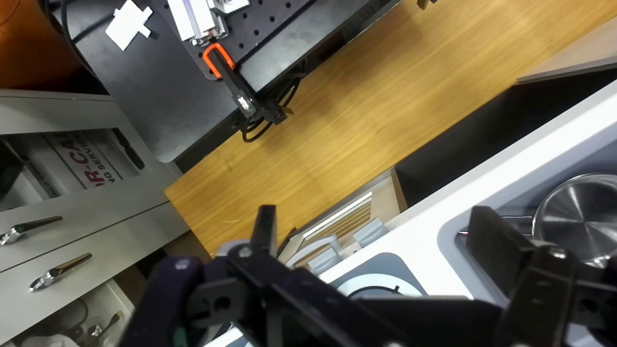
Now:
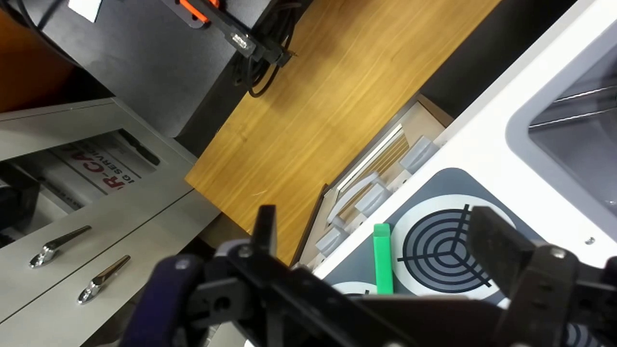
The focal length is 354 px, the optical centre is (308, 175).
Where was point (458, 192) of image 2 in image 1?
[392, 274]
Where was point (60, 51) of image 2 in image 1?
[85, 63]
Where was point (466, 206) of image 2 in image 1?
[397, 287]
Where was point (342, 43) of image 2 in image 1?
[338, 106]
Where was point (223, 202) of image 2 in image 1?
[194, 221]
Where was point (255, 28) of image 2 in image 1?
[260, 92]
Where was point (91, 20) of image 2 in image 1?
[122, 48]
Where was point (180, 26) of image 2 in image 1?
[197, 74]
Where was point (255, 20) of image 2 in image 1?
[261, 86]
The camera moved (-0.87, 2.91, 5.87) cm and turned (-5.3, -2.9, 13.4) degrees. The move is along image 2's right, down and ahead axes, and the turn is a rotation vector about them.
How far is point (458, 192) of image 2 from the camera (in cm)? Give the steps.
Same point in image 1: (392, 274)
Lens distortion: small
With the camera's turn undone = (392, 274) rotated by (5.3, 2.9, -13.4) degrees = (426, 217)
Shift in x = 426 − 458 = -32 px
Pixels from centre = 426 − 308 = 118 px
Depth = (focal length × move right − pixels from centre × move ahead) ÷ shift = (354 × (-0.87) − 118 × 5.87) ÷ (-32) = (-307.98 − 692.66) ÷ (-32) = -1000.64 ÷ (-32) = 31.3 cm
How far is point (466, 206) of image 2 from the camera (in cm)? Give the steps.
Same point in image 1: (397, 287)
Lens distortion: small
With the camera's turn undone = (397, 287) rotated by (5.3, 2.9, -13.4) degrees = (434, 228)
Shift in x = 434 − 466 = -32 px
Pixels from centre = 434 − 308 = 126 px
Depth = (focal length × move right − pixels from centre × move ahead) ÷ shift = (354 × (-0.87) − 126 × 5.87) ÷ (-32) = (-307.98 − 739.62) ÷ (-32) = -1047.6 ÷ (-32) = 32.7 cm
